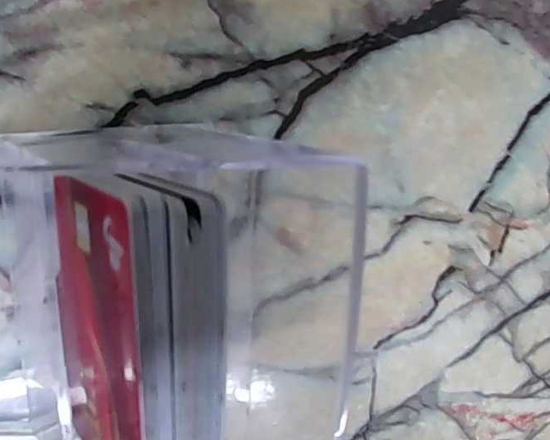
Find the depth of the spot at pixel column 513, row 379.
[a] 22 inches
[b] 15 inches
[c] 6 inches
[d] 10 inches
Answer:
[d]
Looking at this photo, what's the depth of the spot at pixel column 86, row 409? Roughly is fine.
Answer:
5 inches
Check which of the spot at pixel column 37, row 290 and the spot at pixel column 259, row 432 is farther from the camera.
[a] the spot at pixel column 259, row 432
[b] the spot at pixel column 37, row 290
Answer:
[a]
What's the camera's distance to the spot at pixel column 361, row 208?
[a] 4 inches
[b] 8 inches
[c] 2 inches
[d] 1 inch
Answer:
[b]
what is distance of the spot at pixel column 158, row 10 to the camera
[a] 3 inches
[b] 6 inches
Answer:
[b]
What distance is the spot at pixel column 546, row 45 from the camera at?
[a] 8 inches
[b] 6 inches
Answer:
[a]
distance from the spot at pixel column 513, row 379 to the spot at pixel column 361, row 208?
[a] 44 inches
[b] 5 inches
[c] 22 inches
[d] 11 inches
Answer:
[b]
